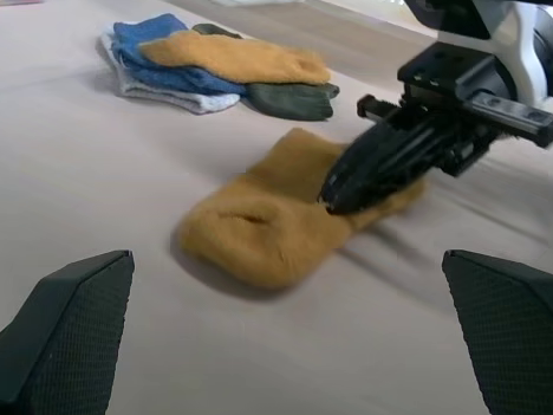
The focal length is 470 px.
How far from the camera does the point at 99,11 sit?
1.710 ft

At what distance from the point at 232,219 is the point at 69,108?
17.1 cm

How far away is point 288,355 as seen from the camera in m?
0.169

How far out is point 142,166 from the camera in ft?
0.861

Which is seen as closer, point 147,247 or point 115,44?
point 147,247

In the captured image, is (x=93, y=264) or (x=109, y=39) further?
(x=109, y=39)

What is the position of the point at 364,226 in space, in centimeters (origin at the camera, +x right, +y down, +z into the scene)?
(4.5, 1.0, 24.3)

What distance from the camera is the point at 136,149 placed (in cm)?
28.0

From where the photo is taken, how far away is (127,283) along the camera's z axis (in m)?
0.097

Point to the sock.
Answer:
(268, 211)

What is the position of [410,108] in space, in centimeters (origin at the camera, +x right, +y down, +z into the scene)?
(7.1, -5.3, 25.3)

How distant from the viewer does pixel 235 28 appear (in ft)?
1.841

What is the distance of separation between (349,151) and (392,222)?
0.045 meters

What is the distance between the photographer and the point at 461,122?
0.239 m

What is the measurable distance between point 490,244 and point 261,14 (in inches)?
18.62

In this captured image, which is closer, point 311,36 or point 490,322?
point 490,322

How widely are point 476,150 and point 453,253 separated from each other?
6.73 inches

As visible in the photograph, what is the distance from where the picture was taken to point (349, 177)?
0.239 metres
